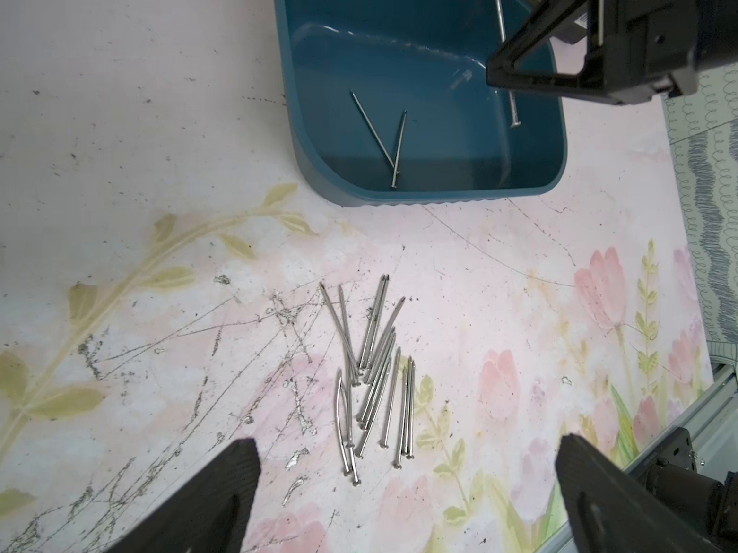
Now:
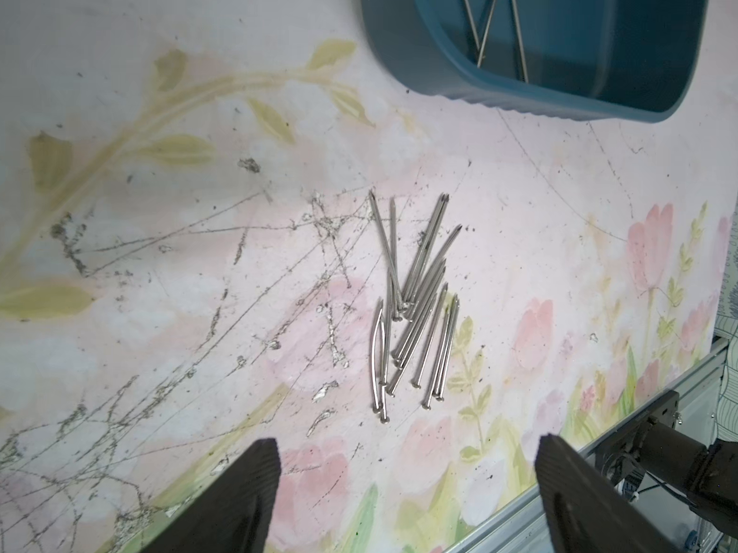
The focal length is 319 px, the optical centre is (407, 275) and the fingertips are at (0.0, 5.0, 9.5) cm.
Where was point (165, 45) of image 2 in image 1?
[161, 212]
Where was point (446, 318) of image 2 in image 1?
[404, 379]
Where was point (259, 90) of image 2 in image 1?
[227, 227]
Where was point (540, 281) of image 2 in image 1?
[493, 334]
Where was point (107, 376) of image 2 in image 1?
[111, 460]
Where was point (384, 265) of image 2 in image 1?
[339, 340]
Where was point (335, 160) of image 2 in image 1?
[289, 264]
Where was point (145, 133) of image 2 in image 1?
[147, 270]
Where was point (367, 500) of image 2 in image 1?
out of view
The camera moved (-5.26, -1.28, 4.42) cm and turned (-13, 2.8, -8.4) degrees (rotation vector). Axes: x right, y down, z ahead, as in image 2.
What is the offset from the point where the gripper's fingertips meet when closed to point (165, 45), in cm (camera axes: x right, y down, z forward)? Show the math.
In image 1: (161, 212)
Lens distortion: small, but non-square pixels can throw off triangulation
Depth by eye ≈ 13.5 cm
Right of the camera ≈ -10.3 cm
Down from the camera ≈ -9.2 cm
Offset = (right, down, depth) − fingertips = (-10.3, -9.2, 13.5) − (0.0, 5.0, 9.5) = (-10.3, -14.2, 4.0) cm
Between the fingers? no
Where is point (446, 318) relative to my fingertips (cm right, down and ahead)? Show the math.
In image 1: (404, 379)
Lens distortion: small
Without the rotation = (404, 379) rotated by (13, -2.8, 8.4) degrees = (380, 301)
Parallax in x = 380 − 446 = -66 px
Pixels from centre = 380 − 407 = -27 px
Depth = (focal length × move right − pixels from centre × move ahead) ÷ parallax = (319 × (-5.26) − (-27) × 4.42) ÷ (-66) = (-1677.94 − (-119.34)) ÷ (-66) = -1558.6 ÷ (-66) = 23.6 cm
Right of the camera ≈ 2.9 cm
Down from the camera ≈ 3.0 cm
Offset = (right, down, depth) − fingertips = (2.9, 3.0, 23.6) − (0.0, 5.0, 9.5) = (2.9, -2.0, 14.1) cm
Between the fingers? no
